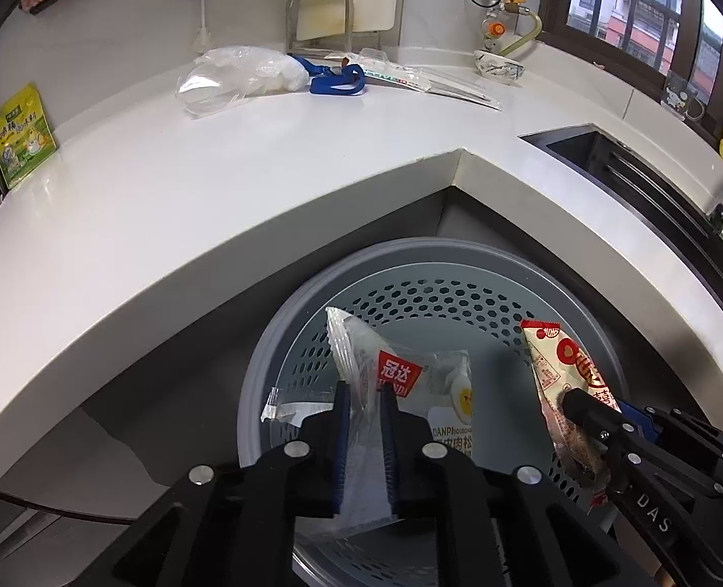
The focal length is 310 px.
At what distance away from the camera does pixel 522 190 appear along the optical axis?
0.615 feet

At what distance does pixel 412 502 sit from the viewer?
0.202ft

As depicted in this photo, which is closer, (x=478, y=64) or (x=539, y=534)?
(x=539, y=534)

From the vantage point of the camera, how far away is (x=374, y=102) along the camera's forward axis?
0.881 feet

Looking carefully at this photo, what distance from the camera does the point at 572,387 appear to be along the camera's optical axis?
0.139 meters

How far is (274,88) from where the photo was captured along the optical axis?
0.281 meters

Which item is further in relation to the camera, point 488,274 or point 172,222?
point 488,274

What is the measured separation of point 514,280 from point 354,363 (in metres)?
0.168

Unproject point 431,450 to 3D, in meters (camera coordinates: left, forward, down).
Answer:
(-0.019, 0.073, 0.042)

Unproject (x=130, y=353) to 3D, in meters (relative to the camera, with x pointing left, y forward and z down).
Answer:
(0.113, 0.117, 0.027)

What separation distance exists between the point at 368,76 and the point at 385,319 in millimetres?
294

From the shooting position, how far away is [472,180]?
21.7cm

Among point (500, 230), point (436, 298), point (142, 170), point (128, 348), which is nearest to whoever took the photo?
point (128, 348)

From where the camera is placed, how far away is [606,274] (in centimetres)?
16.1

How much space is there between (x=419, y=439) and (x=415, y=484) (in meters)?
0.018

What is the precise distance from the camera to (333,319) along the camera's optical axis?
12.8cm

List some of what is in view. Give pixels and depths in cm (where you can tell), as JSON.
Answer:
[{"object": "grey perforated bin", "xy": [465, 258], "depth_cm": 22.9}, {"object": "clear bread wrapper", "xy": [405, 378]}, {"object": "white counter", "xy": [264, 167], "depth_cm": 17.0}]

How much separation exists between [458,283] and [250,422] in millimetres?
190
